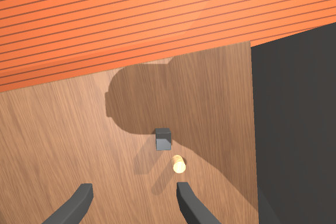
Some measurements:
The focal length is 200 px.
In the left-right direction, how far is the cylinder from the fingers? 81 mm to the right
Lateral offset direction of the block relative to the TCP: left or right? Right
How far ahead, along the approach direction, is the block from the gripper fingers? 274 mm
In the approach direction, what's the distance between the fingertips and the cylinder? 272 mm
